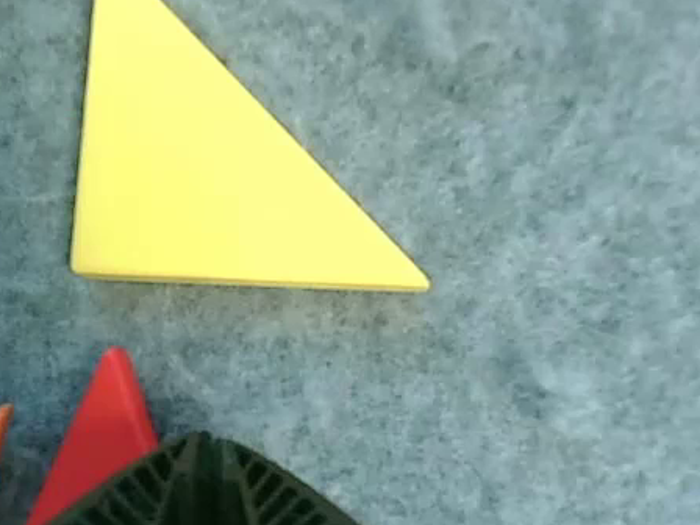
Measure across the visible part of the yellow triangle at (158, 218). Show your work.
Real span ≈ 4.6 cm
Edges: (97, 277), (268, 113)
Apparent span = √((268 − 97)² + (277 − 113)²) = 237 px
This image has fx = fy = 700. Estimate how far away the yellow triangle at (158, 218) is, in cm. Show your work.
Depth = focal length × real span ÷ apparent span = 700 × 4.6 ÷ 237 = 13.6 cm
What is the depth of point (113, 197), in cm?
13.9
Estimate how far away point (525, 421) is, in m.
0.131
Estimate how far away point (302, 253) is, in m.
0.132
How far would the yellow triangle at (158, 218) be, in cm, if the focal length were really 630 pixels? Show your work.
Depth = focal length × real span ÷ apparent span = 630 × 4.6 ÷ 237 = 12.2 cm
